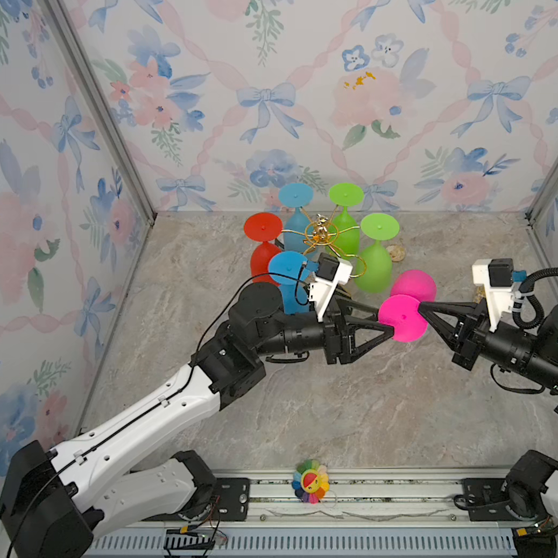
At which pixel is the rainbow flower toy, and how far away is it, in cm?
(310, 481), 76.8 cm
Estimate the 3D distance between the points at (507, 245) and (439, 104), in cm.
46.1
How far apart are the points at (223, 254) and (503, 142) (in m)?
0.823
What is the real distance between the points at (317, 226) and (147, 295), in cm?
55.0
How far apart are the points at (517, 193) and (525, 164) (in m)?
0.111
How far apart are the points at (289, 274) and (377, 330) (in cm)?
15.0
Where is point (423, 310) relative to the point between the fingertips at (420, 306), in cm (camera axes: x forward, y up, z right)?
-0.6, -0.4, 0.3
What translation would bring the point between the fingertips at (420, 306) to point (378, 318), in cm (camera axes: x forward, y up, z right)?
3.0, -2.2, -5.9
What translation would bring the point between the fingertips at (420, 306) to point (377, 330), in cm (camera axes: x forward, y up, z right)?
-2.7, -3.0, -6.8
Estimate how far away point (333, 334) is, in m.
0.547
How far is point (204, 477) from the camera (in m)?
0.683
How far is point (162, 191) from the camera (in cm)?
120.7
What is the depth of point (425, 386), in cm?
89.8
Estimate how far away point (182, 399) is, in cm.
48.9
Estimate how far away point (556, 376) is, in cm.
49.8
